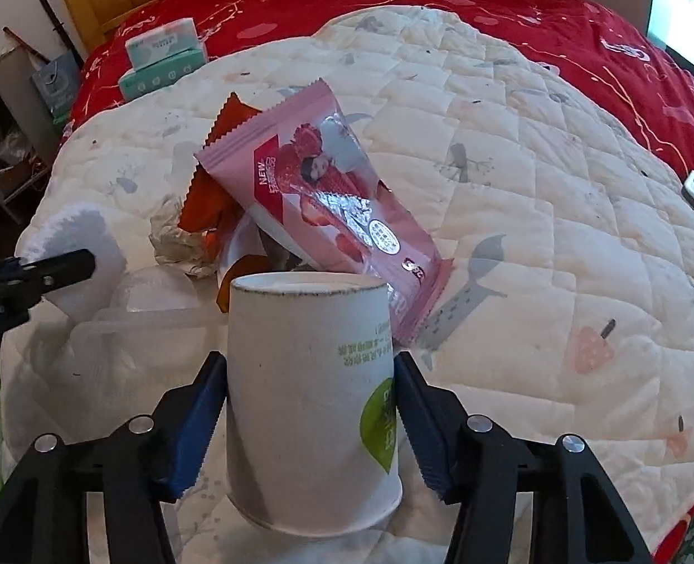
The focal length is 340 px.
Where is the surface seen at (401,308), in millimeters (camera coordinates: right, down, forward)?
(26, 13, 161)

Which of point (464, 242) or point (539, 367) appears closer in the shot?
point (539, 367)

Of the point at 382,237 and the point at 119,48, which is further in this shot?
the point at 119,48

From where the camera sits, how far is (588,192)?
0.231m

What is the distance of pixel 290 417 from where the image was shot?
9.0cm

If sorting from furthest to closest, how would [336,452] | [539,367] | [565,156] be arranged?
[565,156], [539,367], [336,452]

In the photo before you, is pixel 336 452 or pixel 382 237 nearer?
pixel 336 452

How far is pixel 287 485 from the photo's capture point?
3.54 inches

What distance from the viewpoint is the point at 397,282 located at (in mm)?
160

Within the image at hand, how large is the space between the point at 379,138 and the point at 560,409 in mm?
244

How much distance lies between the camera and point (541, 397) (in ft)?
0.459

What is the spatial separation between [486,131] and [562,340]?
0.213 metres

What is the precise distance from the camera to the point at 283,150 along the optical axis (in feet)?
0.430

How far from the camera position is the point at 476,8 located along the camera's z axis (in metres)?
0.613

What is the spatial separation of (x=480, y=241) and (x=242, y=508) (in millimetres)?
189

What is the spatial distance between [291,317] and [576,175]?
0.290m

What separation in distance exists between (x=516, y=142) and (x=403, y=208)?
0.181 m

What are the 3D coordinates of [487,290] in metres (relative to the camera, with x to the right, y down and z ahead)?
(0.077, 0.005, 0.176)

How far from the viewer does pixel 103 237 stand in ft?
0.533

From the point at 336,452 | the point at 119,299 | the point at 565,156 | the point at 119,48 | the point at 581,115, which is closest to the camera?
the point at 336,452

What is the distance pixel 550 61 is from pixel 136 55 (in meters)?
0.677

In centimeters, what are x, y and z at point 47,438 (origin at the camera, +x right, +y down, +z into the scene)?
(-7.2, 4.0, 5.3)

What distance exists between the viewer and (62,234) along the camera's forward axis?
139 millimetres
